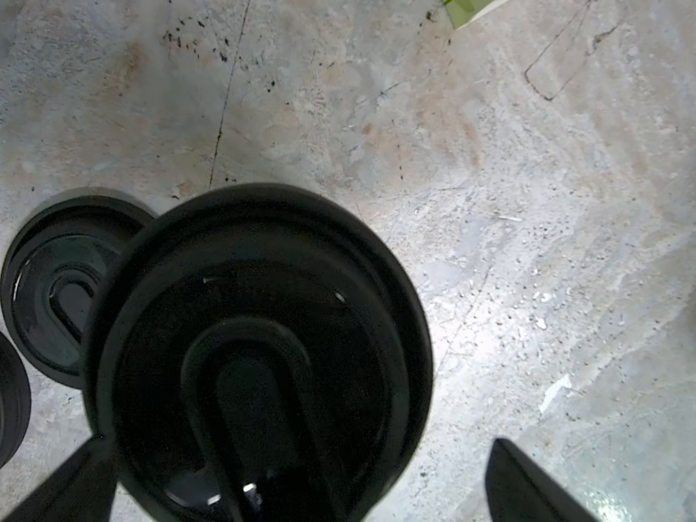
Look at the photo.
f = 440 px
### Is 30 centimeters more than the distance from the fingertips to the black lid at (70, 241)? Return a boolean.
True

